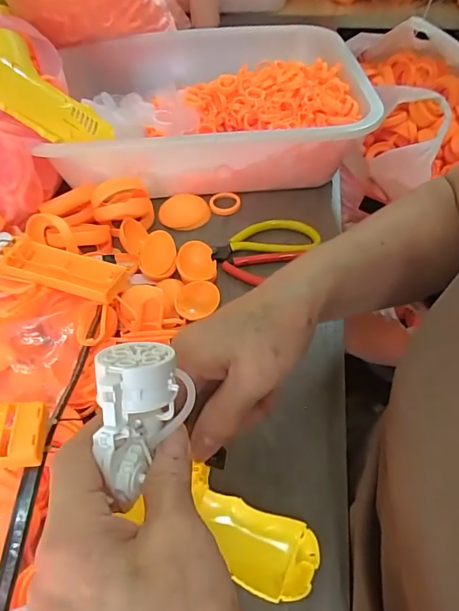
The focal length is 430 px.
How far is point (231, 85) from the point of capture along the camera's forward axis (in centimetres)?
50.1

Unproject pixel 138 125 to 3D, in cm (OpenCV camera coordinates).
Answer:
(-10.9, -21.8, 51.7)

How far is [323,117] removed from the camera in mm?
451

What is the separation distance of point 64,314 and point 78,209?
0.491ft

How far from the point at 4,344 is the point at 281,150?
0.306 metres

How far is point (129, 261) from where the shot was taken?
0.430 metres

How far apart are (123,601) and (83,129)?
425 millimetres

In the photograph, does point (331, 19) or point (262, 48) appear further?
point (331, 19)

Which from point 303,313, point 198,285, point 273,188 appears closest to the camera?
point 303,313

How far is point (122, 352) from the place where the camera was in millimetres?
197

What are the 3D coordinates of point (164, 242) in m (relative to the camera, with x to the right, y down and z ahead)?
(-0.061, -0.060, 0.404)

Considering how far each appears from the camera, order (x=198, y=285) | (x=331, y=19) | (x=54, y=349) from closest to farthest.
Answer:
(x=54, y=349), (x=198, y=285), (x=331, y=19)

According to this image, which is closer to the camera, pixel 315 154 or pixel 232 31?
pixel 315 154

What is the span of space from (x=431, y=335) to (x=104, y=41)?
587 millimetres

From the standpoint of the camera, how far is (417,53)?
0.777 metres

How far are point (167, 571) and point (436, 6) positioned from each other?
1.030 m

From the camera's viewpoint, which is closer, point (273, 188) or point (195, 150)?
point (195, 150)

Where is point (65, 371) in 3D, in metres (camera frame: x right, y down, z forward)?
(-0.115, 0.046, 0.301)

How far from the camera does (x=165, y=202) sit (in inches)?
19.05

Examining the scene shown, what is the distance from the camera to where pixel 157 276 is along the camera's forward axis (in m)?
0.401

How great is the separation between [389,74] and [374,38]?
67mm

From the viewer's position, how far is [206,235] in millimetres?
475

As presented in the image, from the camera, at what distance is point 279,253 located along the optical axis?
421mm
